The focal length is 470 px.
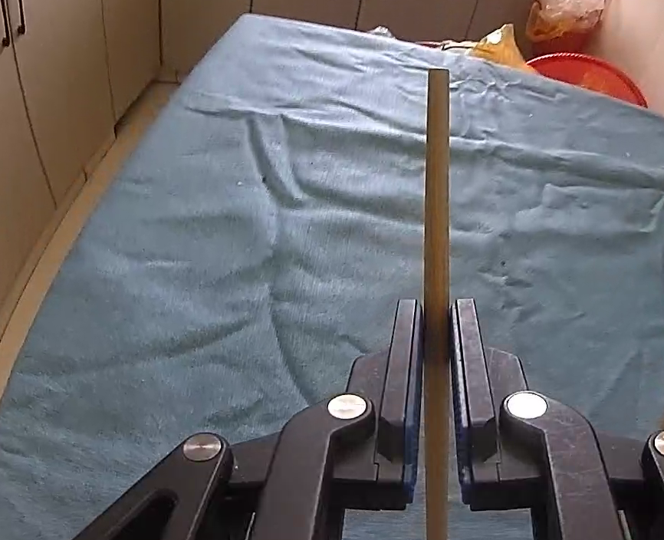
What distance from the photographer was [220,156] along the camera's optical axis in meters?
0.368

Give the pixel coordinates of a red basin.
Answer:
[585,76]

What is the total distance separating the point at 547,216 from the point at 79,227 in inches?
48.47

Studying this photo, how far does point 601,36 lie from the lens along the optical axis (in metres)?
1.049

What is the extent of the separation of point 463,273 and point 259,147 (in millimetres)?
192

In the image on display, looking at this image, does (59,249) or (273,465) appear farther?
(59,249)

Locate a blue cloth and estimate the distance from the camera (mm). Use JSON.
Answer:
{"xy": [287, 218], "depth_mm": 336}

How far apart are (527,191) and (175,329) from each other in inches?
12.22

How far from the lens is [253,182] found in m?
0.355

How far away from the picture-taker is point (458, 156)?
406mm

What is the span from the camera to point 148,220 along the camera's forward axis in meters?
0.317

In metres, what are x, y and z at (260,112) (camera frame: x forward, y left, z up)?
(0.404, 0.068, 0.137)

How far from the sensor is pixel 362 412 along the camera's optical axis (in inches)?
3.26

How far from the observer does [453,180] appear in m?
0.384

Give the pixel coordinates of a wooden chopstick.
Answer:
(436,201)

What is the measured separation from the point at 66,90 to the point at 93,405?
113.3 centimetres

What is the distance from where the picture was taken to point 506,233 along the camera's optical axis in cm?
35.1

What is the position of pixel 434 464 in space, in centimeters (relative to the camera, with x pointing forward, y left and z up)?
(12.0, -2.5, -5.4)

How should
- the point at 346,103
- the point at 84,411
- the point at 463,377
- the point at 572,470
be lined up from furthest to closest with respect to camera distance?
the point at 346,103 > the point at 84,411 > the point at 463,377 > the point at 572,470

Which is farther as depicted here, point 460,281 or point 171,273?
point 460,281
